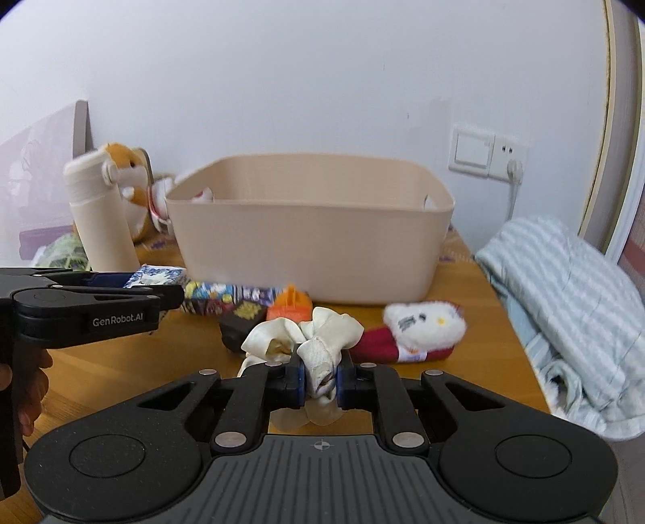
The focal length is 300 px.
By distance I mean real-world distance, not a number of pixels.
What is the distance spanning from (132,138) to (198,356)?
53.6 cm

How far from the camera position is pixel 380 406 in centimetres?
7.1

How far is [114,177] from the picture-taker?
25.4 cm

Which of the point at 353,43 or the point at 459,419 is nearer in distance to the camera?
the point at 459,419

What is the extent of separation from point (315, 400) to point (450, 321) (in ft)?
0.53

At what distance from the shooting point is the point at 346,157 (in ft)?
1.31

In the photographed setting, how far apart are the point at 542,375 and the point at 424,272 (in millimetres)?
217

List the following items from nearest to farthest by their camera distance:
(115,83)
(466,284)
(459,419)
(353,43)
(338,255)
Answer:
(459,419) → (338,255) → (466,284) → (353,43) → (115,83)

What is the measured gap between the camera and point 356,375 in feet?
0.32

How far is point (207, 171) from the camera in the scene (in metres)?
0.36

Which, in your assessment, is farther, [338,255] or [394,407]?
[338,255]

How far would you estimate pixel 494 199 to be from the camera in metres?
0.52

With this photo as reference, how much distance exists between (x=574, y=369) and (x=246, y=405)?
381 mm

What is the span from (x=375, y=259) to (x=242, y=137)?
39.4cm

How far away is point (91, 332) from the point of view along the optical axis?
10.9 cm

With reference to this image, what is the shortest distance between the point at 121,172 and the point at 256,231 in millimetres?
283

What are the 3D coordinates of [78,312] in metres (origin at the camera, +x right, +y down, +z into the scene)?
(-0.107, 0.012, 0.101)

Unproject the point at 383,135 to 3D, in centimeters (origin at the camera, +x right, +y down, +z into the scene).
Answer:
(11.1, -26.4, 48.1)

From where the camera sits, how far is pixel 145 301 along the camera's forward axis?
0.14 meters

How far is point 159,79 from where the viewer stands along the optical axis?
427 mm

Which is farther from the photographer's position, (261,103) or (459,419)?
(261,103)

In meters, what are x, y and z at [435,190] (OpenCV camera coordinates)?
(0.132, -0.108, 0.320)

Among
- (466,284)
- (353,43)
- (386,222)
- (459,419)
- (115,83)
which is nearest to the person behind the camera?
(459,419)
